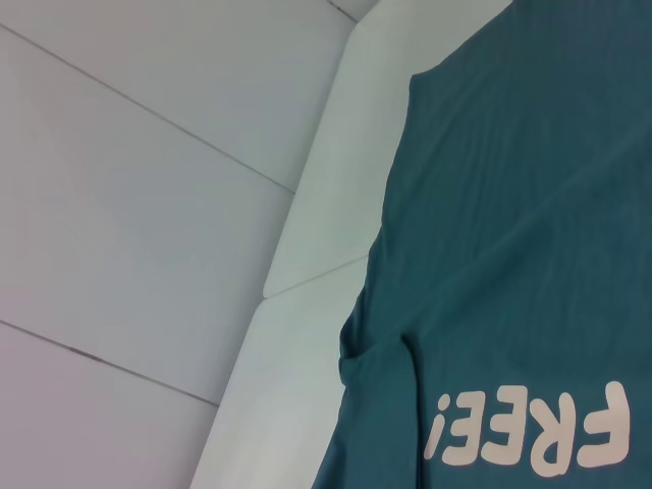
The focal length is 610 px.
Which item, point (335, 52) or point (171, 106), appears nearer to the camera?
point (171, 106)

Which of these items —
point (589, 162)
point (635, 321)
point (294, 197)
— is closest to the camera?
point (635, 321)

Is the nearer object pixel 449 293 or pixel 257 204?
pixel 449 293

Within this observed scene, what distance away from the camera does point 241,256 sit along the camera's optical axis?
42.10 inches

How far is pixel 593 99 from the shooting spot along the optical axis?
500mm

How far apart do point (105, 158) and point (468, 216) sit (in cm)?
63.6

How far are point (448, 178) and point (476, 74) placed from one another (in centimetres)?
14.0

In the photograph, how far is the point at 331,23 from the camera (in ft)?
4.093

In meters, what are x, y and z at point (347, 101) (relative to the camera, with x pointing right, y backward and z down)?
(0.028, -1.079, -0.256)

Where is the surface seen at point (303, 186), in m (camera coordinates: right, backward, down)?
(-0.051, -1.081, -0.107)

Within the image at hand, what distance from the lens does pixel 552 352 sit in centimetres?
41.6

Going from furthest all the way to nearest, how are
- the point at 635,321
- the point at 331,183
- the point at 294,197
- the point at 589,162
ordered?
the point at 294,197, the point at 331,183, the point at 589,162, the point at 635,321

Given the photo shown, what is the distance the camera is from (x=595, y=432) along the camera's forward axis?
364 mm

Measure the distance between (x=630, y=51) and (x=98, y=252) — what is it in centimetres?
76.6

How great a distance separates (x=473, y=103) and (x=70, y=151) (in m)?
0.619

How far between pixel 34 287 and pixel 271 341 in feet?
1.149

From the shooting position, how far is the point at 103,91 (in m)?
0.993

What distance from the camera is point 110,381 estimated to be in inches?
36.54

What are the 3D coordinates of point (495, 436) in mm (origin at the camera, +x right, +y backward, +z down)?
(113, -430, 131)

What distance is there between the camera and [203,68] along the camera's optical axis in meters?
1.089

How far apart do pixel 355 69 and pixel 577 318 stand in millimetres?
816

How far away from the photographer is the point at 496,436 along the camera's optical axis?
430 millimetres
